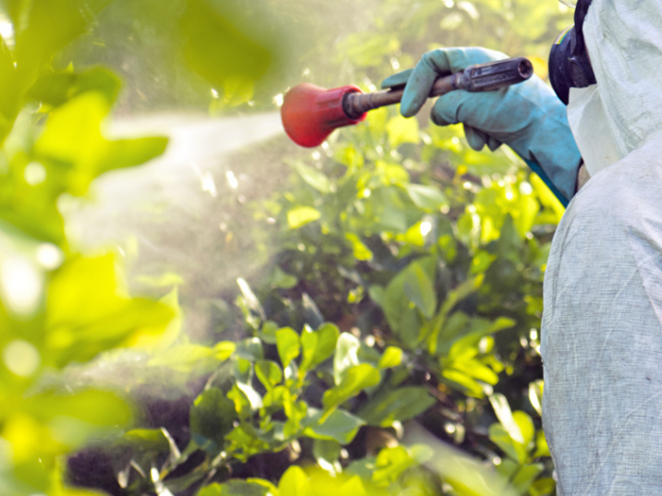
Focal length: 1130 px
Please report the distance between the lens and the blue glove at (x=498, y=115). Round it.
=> I'd estimate 131cm.
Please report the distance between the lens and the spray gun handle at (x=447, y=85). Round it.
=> I'd estimate 126cm.
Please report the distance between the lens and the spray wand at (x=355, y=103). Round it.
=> I'd estimate 124cm.
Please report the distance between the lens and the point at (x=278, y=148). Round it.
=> I'd estimate 144cm.
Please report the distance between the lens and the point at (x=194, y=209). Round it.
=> I'd estimate 122cm.
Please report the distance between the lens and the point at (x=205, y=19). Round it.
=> I'd estimate 57cm.
